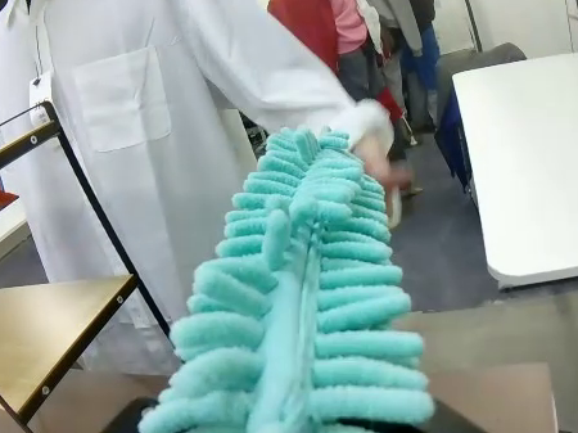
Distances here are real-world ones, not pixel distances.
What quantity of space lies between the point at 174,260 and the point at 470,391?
420 mm

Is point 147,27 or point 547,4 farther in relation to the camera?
point 547,4

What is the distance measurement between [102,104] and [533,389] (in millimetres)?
602

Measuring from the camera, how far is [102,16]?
1.755 ft

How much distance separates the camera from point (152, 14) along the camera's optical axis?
0.540 meters

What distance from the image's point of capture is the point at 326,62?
2083 mm

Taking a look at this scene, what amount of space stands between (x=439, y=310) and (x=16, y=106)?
1.547 metres

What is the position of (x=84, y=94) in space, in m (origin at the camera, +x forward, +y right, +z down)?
(0.567, -0.275, -0.166)

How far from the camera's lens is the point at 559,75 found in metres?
1.116

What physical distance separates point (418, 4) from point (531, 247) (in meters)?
2.805

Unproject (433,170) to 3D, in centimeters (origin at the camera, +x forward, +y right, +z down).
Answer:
(278.5, 90.2, -28.9)

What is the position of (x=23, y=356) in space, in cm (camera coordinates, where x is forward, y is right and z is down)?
(38.5, -25.8, 13.6)

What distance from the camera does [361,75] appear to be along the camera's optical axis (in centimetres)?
216.5

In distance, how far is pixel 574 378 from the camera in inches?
46.06

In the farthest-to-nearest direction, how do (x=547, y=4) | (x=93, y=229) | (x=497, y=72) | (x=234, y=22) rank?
(x=547, y=4) → (x=497, y=72) → (x=93, y=229) → (x=234, y=22)

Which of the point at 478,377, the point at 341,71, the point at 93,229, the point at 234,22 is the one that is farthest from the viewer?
the point at 341,71

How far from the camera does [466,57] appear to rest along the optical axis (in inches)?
80.96

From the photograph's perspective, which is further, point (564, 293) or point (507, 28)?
point (507, 28)

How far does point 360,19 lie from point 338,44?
170mm

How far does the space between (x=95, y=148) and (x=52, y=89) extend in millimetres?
108

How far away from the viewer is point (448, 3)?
165.50 inches

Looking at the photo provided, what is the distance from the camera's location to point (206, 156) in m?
0.612

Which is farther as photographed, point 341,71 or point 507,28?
point 507,28
